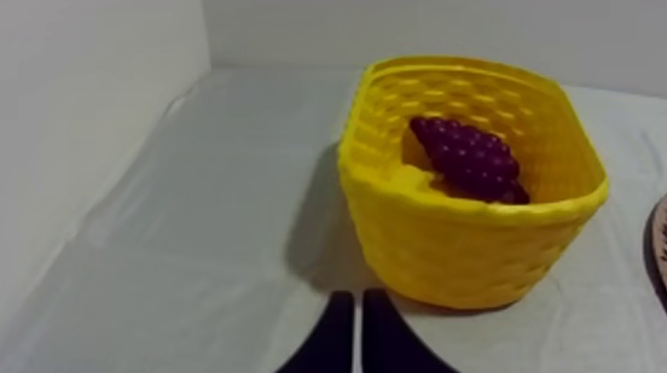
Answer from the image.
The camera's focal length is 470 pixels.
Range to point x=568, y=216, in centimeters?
Approximately 25.8 centimeters.

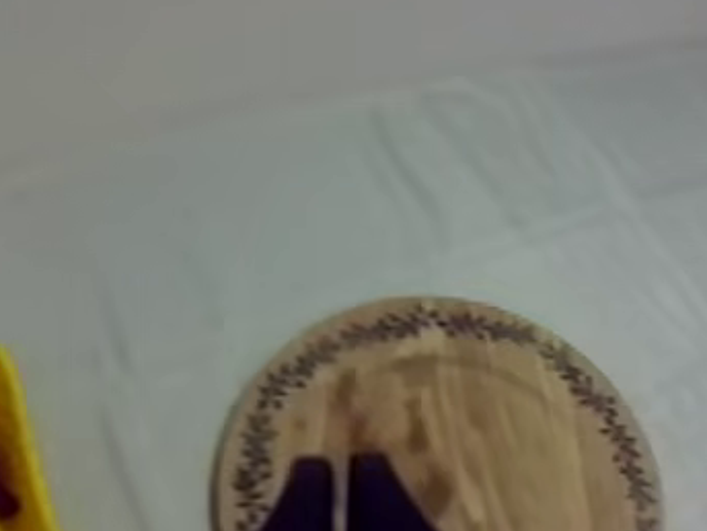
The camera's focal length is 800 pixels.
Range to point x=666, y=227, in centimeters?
Approximately 73.4 centimeters.

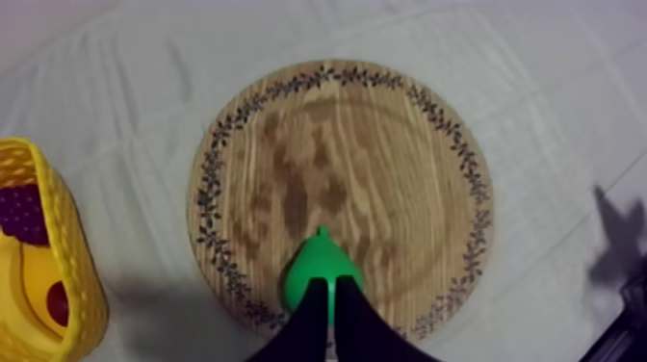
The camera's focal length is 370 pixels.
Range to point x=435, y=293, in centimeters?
Approximately 35.0 centimeters.

